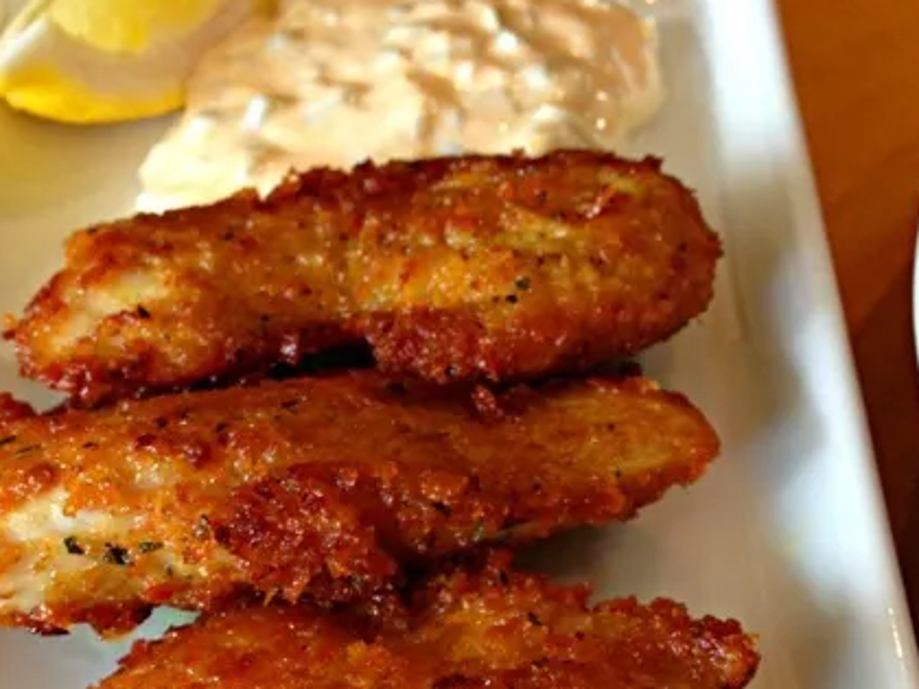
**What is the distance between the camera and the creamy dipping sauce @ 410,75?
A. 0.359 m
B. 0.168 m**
A. 0.359 m

